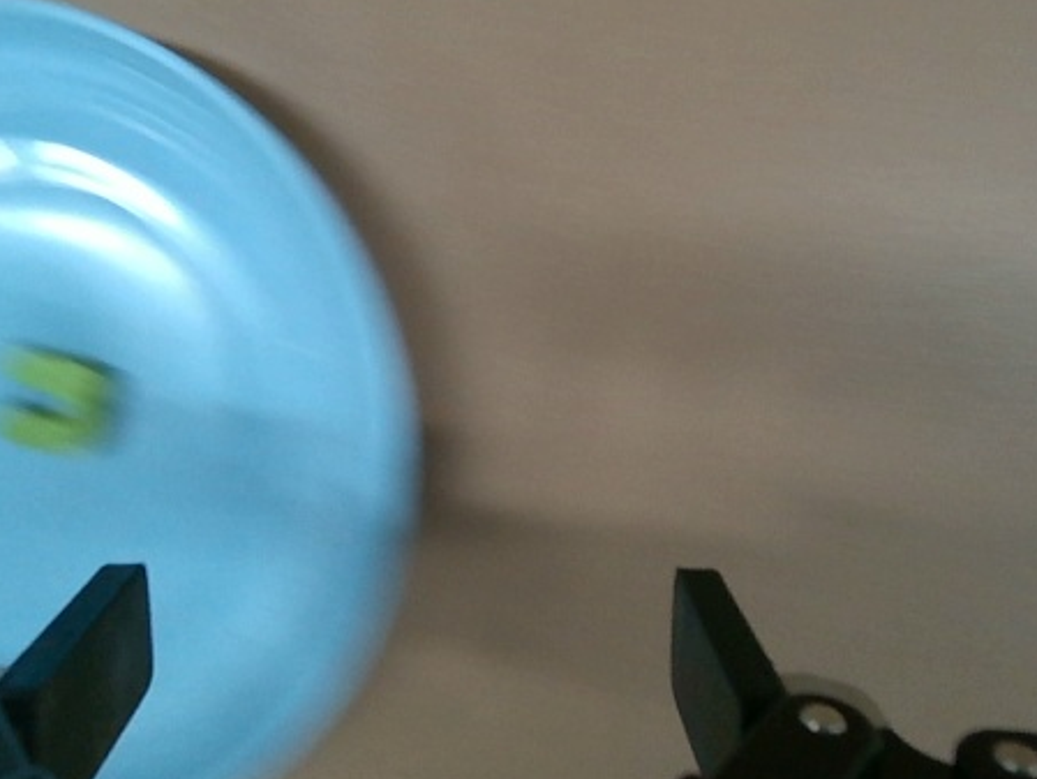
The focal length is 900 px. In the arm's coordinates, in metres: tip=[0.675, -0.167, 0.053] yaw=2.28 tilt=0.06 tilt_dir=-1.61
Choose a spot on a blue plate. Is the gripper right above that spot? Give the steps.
Blue plate: at (56, 327)
Where the gripper would land: (435, 523)
Gap right in the image ≈ -0.091 m
Gap up in the image ≈ 0.050 m
Image right, in the arm's axes = (cos(yaw), sin(yaw)) = (cos(2.28), sin(2.28)) = (-0.651, 0.759)
Image up, in the arm's axes = (-sin(yaw), cos(yaw)) = (-0.759, -0.651)
Move = gap right × image right + gap up × image up = -0.091 × (-0.651, 0.759) + 0.050 × (-0.759, -0.651) = (0.021, -0.102) m
Target = tip + move = (0.675, -0.167) + (0.021, -0.102) = (0.696, -0.269) m
Distance to move = √(0.021² + (-0.102)²) = 0.104 m
Lined up (within 0.02 m)? 0.104 ≥ 0.02, so no
